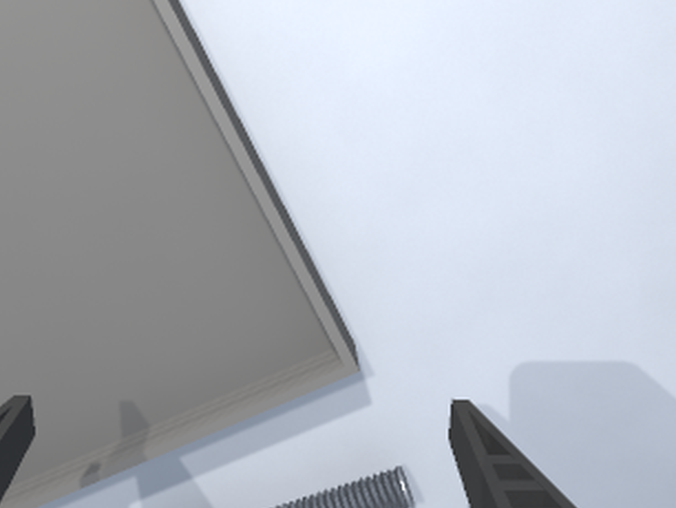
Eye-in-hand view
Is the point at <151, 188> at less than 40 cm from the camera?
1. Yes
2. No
1

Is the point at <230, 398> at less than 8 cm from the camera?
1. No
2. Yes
1

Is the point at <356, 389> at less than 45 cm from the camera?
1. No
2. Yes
2

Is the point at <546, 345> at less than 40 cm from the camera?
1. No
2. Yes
2

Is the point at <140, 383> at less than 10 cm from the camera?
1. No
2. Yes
1

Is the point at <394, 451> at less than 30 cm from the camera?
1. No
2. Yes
2

